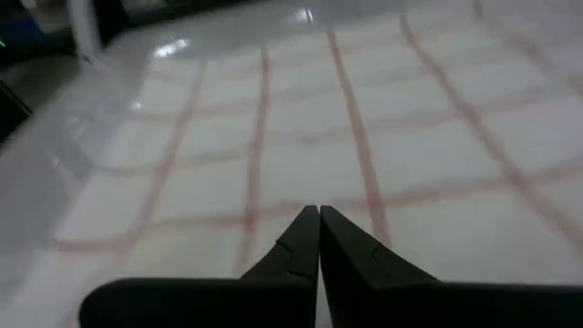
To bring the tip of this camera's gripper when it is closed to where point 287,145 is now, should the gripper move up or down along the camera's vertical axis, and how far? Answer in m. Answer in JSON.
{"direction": "up", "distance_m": 0.032}

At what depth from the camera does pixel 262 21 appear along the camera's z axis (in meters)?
0.376

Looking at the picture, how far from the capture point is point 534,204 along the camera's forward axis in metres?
0.126

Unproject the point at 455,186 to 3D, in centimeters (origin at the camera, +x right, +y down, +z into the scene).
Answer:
(7.8, 1.0, 14.0)

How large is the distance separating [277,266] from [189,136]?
0.603 ft

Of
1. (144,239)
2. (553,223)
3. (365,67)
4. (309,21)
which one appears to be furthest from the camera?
(309,21)

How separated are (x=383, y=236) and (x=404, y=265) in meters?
0.070

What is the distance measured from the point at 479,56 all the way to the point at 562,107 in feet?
0.232

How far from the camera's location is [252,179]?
177 mm

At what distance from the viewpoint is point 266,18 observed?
0.382m

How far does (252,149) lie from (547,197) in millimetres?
155

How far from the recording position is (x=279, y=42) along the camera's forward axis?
31.7 centimetres

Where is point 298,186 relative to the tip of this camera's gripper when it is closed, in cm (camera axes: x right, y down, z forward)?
(-0.7, -0.7, 5.5)

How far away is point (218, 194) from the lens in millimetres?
174

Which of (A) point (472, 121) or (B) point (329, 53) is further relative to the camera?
(B) point (329, 53)

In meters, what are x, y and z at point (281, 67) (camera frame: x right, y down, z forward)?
(-0.009, -0.090, 0.271)

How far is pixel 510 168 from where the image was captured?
0.141 metres

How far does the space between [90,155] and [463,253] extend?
264mm

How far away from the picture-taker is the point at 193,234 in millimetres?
156

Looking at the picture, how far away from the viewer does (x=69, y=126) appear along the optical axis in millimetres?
282

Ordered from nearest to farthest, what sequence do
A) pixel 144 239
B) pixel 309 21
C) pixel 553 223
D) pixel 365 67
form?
pixel 553 223
pixel 144 239
pixel 365 67
pixel 309 21

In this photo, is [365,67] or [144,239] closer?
[144,239]

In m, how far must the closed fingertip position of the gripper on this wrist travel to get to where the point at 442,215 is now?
0.061

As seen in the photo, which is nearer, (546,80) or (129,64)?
(546,80)

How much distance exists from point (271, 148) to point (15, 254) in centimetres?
16.6

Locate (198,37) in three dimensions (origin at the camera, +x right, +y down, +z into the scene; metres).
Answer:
(-0.124, -0.169, 0.388)

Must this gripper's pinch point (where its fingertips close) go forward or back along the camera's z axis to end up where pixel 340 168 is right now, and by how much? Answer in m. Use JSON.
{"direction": "forward", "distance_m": 0.057}
